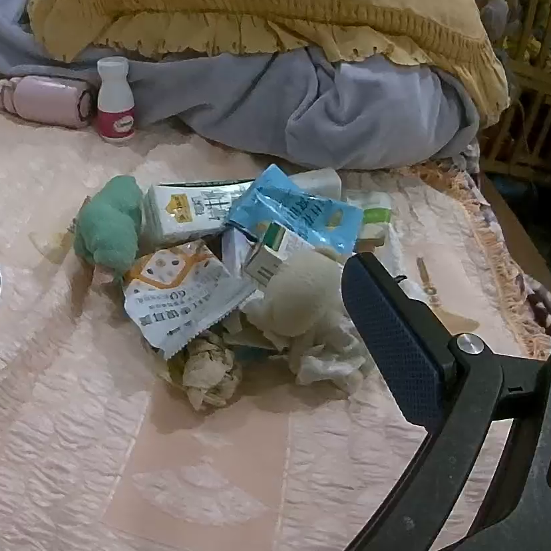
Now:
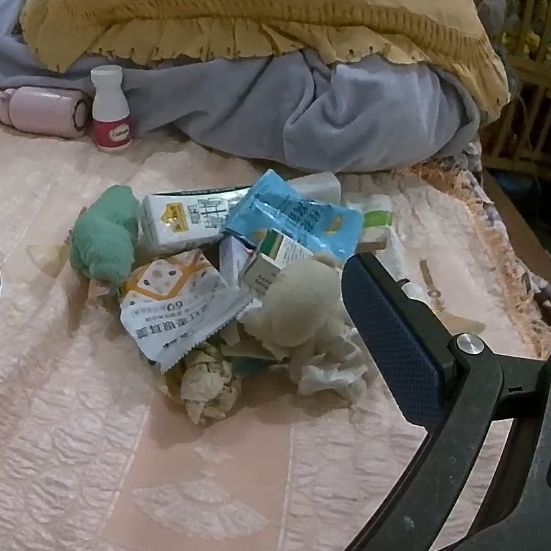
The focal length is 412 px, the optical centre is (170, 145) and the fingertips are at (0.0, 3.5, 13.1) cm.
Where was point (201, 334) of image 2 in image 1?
[205, 323]
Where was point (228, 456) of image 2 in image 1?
[228, 443]
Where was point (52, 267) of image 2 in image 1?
[56, 254]
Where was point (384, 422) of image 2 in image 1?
[380, 413]
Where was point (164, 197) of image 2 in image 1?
[169, 188]
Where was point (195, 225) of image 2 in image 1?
[198, 216]
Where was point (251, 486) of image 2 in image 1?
[250, 472]
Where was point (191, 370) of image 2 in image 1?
[194, 357]
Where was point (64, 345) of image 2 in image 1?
[66, 330]
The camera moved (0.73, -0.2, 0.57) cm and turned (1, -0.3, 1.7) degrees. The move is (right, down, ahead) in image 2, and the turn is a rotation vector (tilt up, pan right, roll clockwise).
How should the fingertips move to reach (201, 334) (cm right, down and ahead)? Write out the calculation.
Same point in image 1: (205, 323)
Lens distortion: significant, but it mostly cancels in the depth
Corrected for the turn = (205, 323) rotated by (-1, 0.3, -1.7) degrees = (213, 331)
Disparity in x = 213 - 201 = 12 px
Pixels from centre = 213 - 170 = 43 px
Depth = (focal length * move right - pixels from centre * move ahead) / disparity = (412 * 0.73 - 43 * 0.57) / 12 = (300.76 - 24.51) / 12 = 276.25 / 12 = 23.0 cm
Right of the camera: about 1.9 cm
Down from the camera: about 11.5 cm
From the fingertips = (right, down, depth) - fingertips = (1.9, 11.5, 23.0) - (0.0, 3.5, 13.1) = (1.9, 8.0, 9.9) cm
Between the fingers? no
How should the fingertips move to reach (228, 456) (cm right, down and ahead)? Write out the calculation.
Same point in image 1: (228, 443)
Lens distortion: too large to triangulate
Depth by eye: about 20.3 cm
Right of the camera: about 3.7 cm
Down from the camera: about 19.7 cm
From the fingertips = (right, down, depth) - fingertips = (3.7, 19.7, 20.3) - (0.0, 3.5, 13.1) = (3.7, 16.2, 7.2) cm
Between the fingers? no
